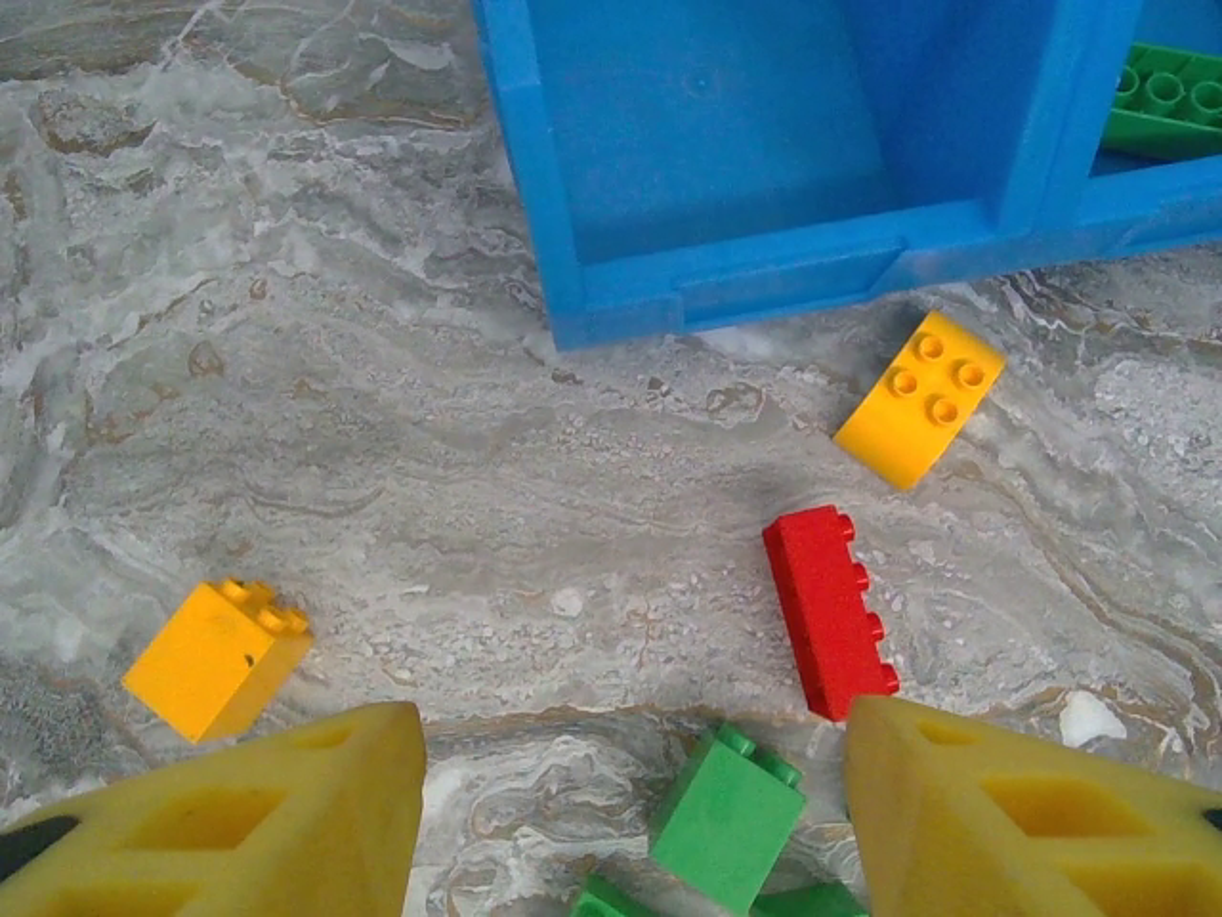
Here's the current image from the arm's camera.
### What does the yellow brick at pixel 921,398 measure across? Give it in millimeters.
31 mm

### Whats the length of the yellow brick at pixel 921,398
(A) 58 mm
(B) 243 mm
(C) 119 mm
(A)

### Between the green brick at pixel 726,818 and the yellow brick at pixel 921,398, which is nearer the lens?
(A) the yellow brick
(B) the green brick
(B)

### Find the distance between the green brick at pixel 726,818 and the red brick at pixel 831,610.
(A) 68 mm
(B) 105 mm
(A)

